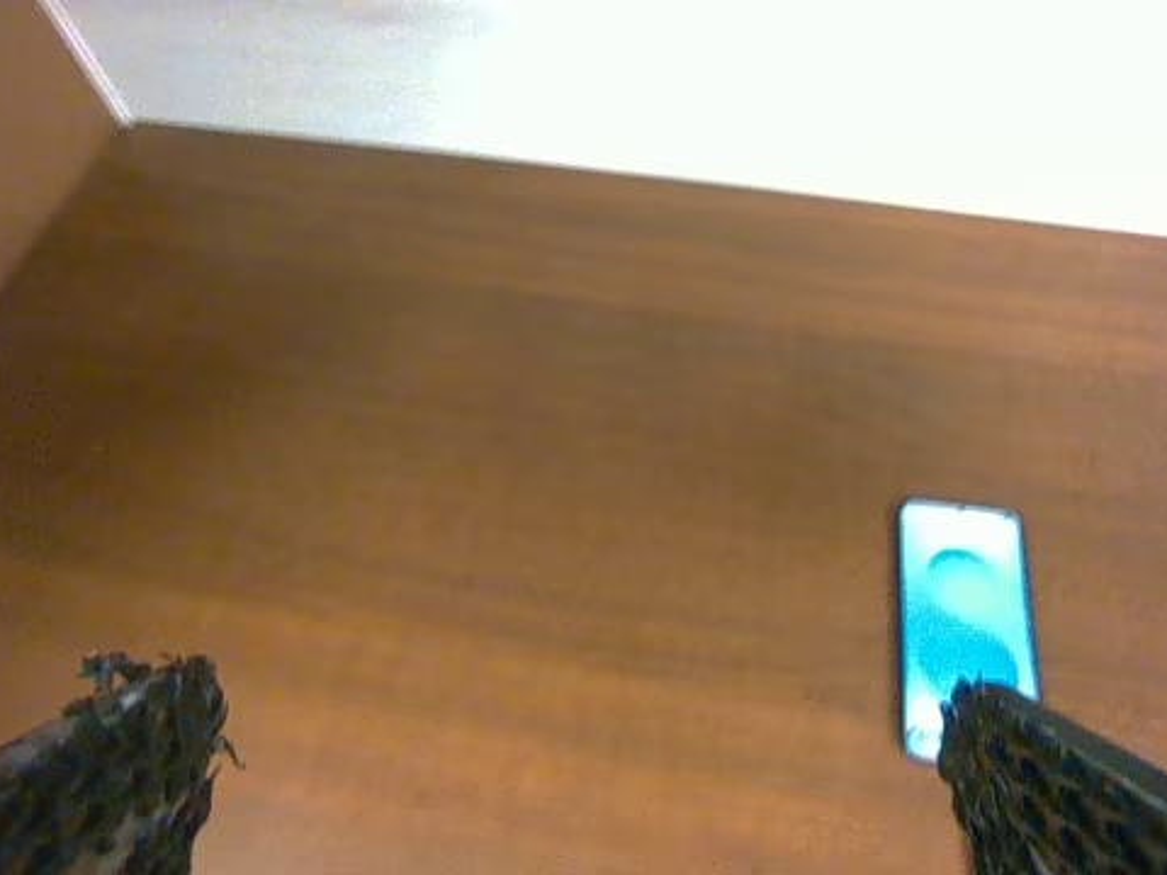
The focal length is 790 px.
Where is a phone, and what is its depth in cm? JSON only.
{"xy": [966, 611], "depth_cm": 47.1}
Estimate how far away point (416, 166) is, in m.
0.693
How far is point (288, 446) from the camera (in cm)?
54.7
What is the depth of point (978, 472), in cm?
52.8
